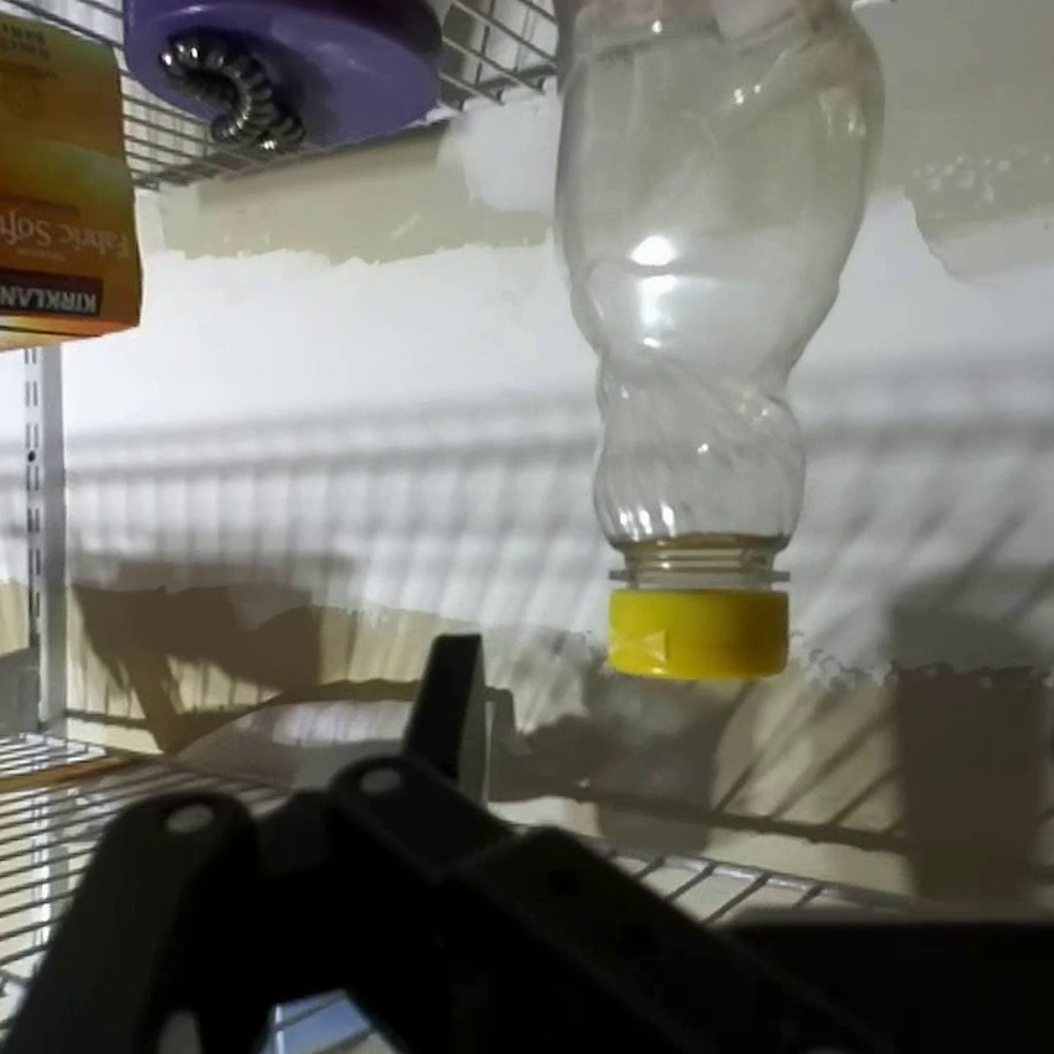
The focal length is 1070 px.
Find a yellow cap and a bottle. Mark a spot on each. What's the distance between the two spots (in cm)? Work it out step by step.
Yellow cap: at (703, 634), depth ≈ 19.8 cm
Bottle: at (722, 90), depth ≈ 20.7 cm
Offset across the image ≈ 10.4 cm
Depth offset = 20.7 - 19.8 = 0.9 cm
Total distance = √(offset across the image² + depth offset²) = √(10.4² + 0.9²) = 10.4 cm
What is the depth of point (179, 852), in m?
0.100
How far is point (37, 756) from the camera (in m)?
0.755
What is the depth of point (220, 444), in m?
0.726
